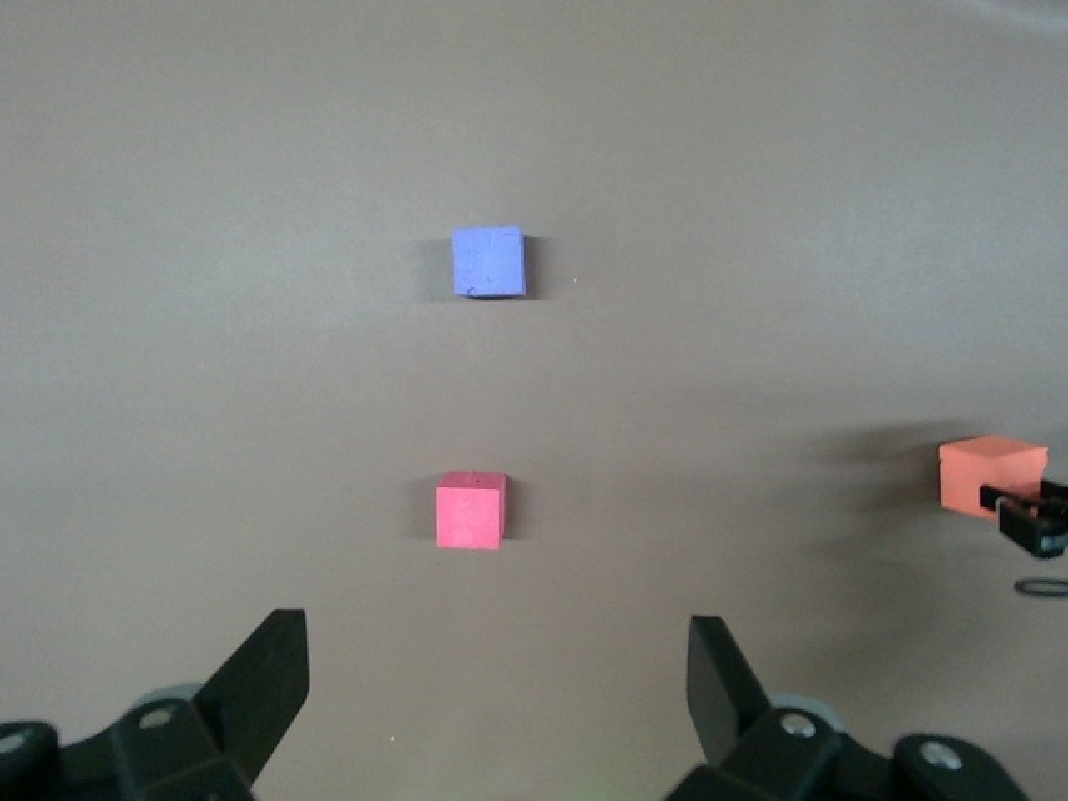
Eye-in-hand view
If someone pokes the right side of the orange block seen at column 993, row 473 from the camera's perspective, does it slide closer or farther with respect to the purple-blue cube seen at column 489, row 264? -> Closer
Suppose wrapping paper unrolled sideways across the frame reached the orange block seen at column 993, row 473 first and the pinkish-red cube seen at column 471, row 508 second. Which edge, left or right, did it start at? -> Right
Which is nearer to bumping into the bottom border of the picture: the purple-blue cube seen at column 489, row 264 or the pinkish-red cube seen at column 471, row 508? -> The pinkish-red cube
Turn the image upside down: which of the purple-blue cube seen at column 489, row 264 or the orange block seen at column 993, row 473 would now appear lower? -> The purple-blue cube
